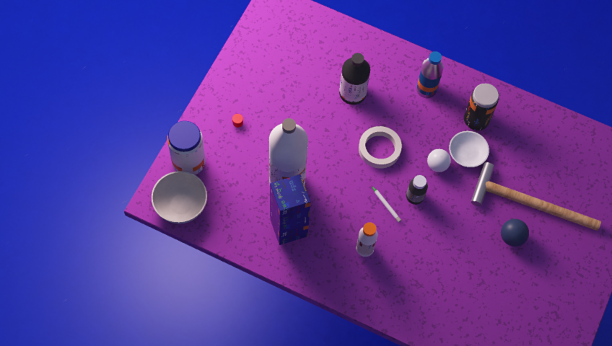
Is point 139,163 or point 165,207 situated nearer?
point 165,207

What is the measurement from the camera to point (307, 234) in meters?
2.494

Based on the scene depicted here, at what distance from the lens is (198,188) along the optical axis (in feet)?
8.279

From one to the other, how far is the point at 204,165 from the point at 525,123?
0.815 meters

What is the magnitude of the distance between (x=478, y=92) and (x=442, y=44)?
133.1 cm

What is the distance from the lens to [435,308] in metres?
2.442

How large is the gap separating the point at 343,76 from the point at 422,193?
0.350 metres

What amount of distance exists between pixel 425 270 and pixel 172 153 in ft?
2.168

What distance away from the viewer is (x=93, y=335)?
3.342 m

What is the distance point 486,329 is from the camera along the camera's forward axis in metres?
2.425

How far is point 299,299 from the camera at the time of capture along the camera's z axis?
3.412m

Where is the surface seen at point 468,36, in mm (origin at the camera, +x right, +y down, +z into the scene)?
(598, -503, 3844)

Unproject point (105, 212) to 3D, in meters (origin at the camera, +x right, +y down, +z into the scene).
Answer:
(-0.674, 0.132, 3.517)

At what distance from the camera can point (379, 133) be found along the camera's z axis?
2.613 meters

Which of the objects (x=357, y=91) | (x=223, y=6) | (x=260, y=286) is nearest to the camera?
(x=357, y=91)

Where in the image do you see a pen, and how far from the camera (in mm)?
[387, 205], 2536 mm

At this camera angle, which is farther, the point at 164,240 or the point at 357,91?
the point at 164,240

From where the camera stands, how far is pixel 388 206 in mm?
2534
